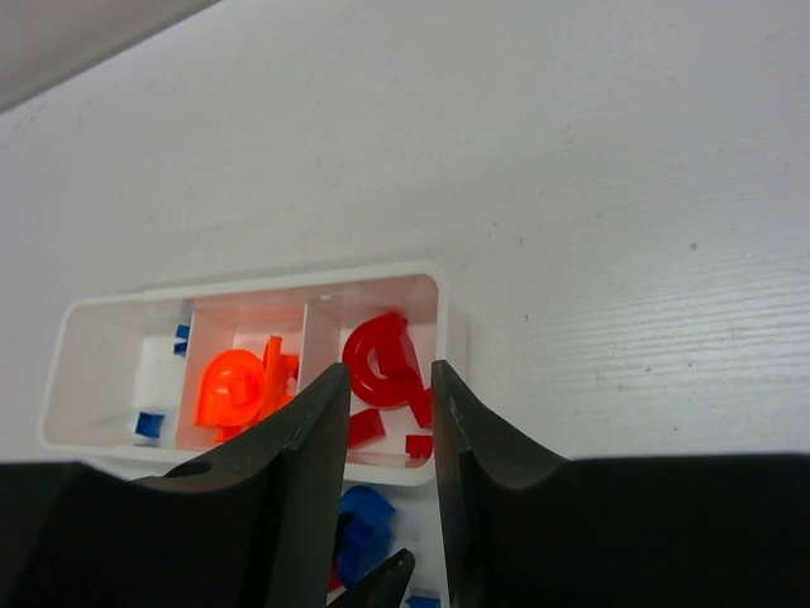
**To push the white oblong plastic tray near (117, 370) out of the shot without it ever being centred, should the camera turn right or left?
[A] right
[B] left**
A

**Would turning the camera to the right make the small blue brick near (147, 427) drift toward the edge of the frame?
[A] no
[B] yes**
B

